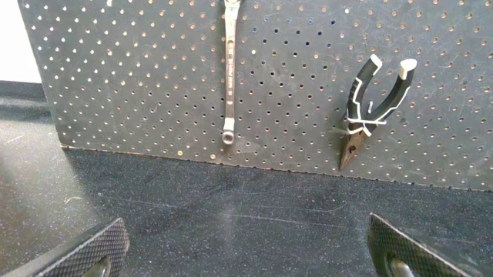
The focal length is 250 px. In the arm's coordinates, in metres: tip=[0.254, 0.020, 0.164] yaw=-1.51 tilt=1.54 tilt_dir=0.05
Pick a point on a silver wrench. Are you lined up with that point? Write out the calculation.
Silver wrench: at (229, 45)
Spot straight below the gripper: below the image
Offset right in the image ≈ -0.032 m
Offset up in the image ≈ 0.252 m
Image right, in the arm's axes = (cos(yaw), sin(yaw)) = (cos(-1.51), sin(-1.51)) = (0.061, -0.998)
Image up, in the arm's axes = (-sin(yaw), cos(yaw)) = (0.998, 0.061)
Move = offset right · image right + offset up · image up = -0.032 · (0.061, -0.998) + 0.252 · (0.998, 0.061) = (0.250, 0.047) m
Goal = tip + move = (0.254, 0.020) + (0.250, 0.047) = (0.504, 0.067) m
Length of the move = √(0.250² + 0.047²) = 0.254 m
Lined up (within 0.02 m)? 0.254 ≥ 0.02, so no
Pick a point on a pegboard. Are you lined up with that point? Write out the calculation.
Pegboard: at (129, 53)
Spot straight below the gripper: below the image
Offset right in the image ≈ -0.169 m
Offset up in the image ≈ 0.272 m
Image right, in the arm's axes = (cos(yaw), sin(yaw)) = (cos(-1.51), sin(-1.51)) = (0.061, -0.998)
Image up, in the arm's axes = (-sin(yaw), cos(yaw)) = (0.998, 0.061)
Move = offset right · image right + offset up · image up = -0.169 · (0.061, -0.998) + 0.272 · (0.998, 0.061) = (0.261, 0.185) m
Goal = tip + move = (0.254, 0.020) + (0.261, 0.185) = (0.515, 0.205) m
Length of the move = √(0.261² + 0.185²) = 0.320 m
Lined up (within 0.02 m)? 0.320 ≥ 0.02, so no
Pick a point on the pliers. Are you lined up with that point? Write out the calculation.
Pliers: at (363, 123)
Spot straight below the gripper: below the image
Offset right in the image ≈ 0.138 m
Offset up in the image ≈ 0.216 m
Image right, in the arm's axes = (cos(yaw), sin(yaw)) = (cos(-1.51), sin(-1.51)) = (0.061, -0.998)
Image up, in the arm's axes = (-sin(yaw), cos(yaw)) = (0.998, 0.061)
Move = offset right · image right + offset up · image up = 0.138 · (0.061, -0.998) + 0.216 · (0.998, 0.061) = (0.224, -0.125) m
Goal = tip + move = (0.254, 0.020) + (0.224, -0.125) = (0.478, -0.105) m
Length of the move = √(0.224² + (-0.125)²) = 0.257 m
Lined up (within 0.02 m)? 0.257 ≥ 0.02, so no
